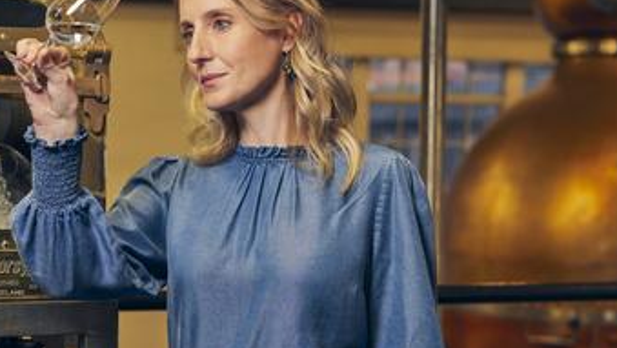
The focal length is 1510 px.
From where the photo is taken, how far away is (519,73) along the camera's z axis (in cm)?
911

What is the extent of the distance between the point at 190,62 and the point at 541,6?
3.96 metres

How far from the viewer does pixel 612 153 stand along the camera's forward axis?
5053mm

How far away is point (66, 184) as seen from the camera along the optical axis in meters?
1.57

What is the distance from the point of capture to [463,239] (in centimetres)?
521

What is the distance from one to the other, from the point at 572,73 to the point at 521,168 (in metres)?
0.49

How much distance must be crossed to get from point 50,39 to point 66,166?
0.44ft

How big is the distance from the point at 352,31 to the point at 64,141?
654 centimetres

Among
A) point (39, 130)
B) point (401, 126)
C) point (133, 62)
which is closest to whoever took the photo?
point (39, 130)

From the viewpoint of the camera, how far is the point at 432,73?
114 inches

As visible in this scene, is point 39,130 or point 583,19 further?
point 583,19

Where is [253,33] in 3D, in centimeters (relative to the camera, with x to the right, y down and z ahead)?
(-6, -15, 157)

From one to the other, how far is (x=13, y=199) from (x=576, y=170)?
355 centimetres

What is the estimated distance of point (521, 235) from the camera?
5025mm

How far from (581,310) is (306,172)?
3.75 metres

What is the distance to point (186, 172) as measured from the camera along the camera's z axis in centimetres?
168

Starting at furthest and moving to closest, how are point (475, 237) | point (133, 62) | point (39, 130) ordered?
point (133, 62), point (475, 237), point (39, 130)

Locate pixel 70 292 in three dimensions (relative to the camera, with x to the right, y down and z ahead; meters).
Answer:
(-0.26, 0.13, 1.62)

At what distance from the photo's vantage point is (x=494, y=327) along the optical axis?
5.36m

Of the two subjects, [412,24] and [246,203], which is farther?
[412,24]

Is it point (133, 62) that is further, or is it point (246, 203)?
point (133, 62)

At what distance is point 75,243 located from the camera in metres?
1.59

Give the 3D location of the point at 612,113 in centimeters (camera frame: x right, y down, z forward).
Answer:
(102, -20, 516)
